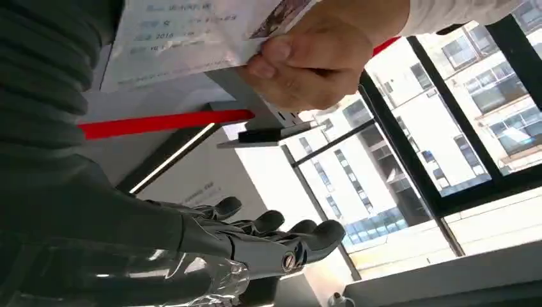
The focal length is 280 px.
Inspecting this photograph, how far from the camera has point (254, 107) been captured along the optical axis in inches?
43.52

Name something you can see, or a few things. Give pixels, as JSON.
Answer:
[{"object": "white printed card", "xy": [192, 39]}]

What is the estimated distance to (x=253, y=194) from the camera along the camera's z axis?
2.522m
